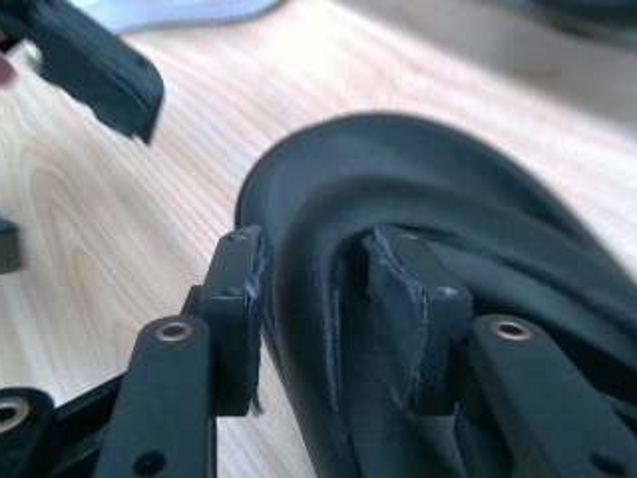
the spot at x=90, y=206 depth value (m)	0.238
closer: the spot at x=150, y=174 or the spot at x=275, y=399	spot at x=275, y=399
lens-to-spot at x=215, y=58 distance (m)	0.275
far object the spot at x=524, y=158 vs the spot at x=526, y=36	spot at x=526, y=36
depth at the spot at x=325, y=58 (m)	0.247
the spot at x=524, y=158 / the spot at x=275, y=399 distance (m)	0.139
